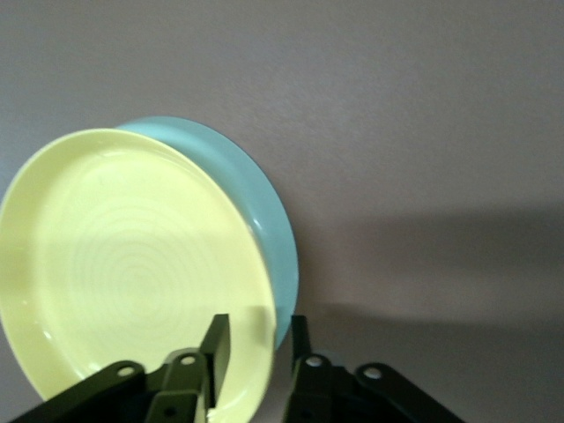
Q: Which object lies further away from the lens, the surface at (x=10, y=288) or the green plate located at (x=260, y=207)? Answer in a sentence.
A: Measured from the camera, the farther of the surface at (x=10, y=288) and the green plate located at (x=260, y=207) is the surface at (x=10, y=288).
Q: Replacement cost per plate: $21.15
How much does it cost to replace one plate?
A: Replacing one plate costs $21.15.
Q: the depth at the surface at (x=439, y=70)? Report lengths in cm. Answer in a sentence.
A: Along the camera's viewing axis, the surface at (x=439, y=70) is 15.8cm out.
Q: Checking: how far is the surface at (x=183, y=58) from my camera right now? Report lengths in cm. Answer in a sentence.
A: In this image, the depth of the surface at (x=183, y=58) is roughly 19.9cm.
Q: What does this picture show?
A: A pale yellow plate overlaps a light blue plate on a plain grey surface, with black gripper fingers at the bottom edge.
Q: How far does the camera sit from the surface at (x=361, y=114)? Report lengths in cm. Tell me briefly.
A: The surface at (x=361, y=114) sits 17.1cm from the camera.
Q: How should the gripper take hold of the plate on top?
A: Gently pinch it by the rim
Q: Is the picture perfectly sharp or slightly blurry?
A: Slightly blurry
